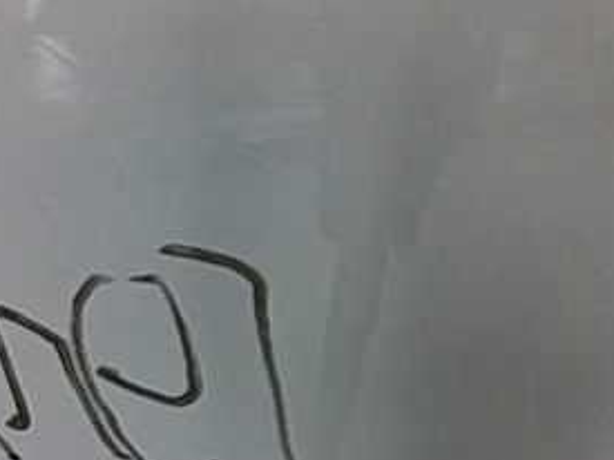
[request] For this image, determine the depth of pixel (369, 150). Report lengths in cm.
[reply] ~9.3 centimetres
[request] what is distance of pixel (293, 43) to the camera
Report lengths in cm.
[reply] ~8.5 centimetres
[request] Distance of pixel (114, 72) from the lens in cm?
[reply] ~9.0 centimetres
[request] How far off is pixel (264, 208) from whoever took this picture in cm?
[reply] ~10.1 centimetres
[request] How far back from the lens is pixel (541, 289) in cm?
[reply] ~10.4 centimetres
